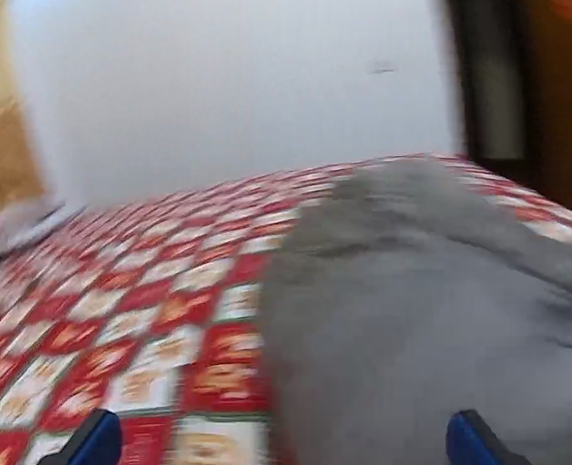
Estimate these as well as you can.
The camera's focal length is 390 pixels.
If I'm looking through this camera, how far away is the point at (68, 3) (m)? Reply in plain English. In this image, the depth of the point at (68, 3) is roughly 1.96 m.
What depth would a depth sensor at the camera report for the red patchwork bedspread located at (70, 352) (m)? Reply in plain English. The depth at the red patchwork bedspread located at (70, 352) is 0.44 m.
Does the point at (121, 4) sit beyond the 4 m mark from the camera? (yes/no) No.
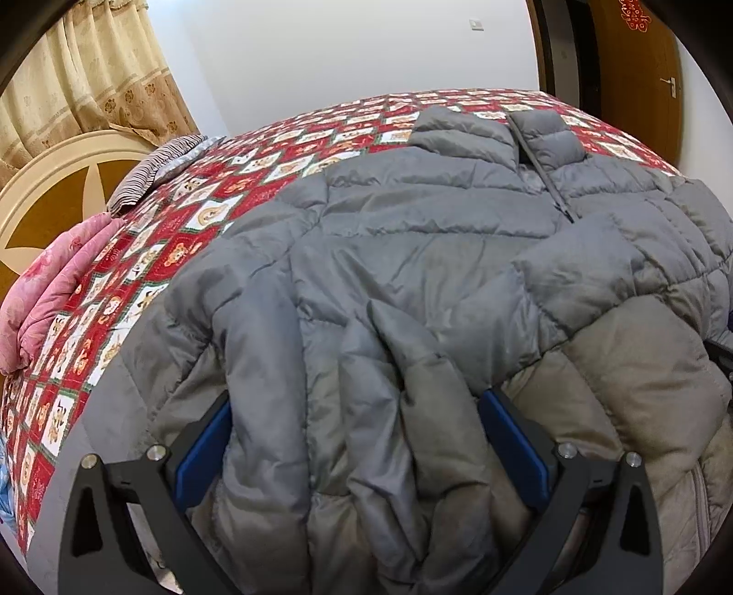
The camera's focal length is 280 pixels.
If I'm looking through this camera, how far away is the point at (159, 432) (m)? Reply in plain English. In this image, the depth of the point at (159, 432) is roughly 0.10 m.
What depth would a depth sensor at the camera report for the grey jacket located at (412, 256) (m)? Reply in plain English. The depth at the grey jacket located at (412, 256) is 0.13 m.
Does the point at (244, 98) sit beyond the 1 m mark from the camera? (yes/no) Yes.
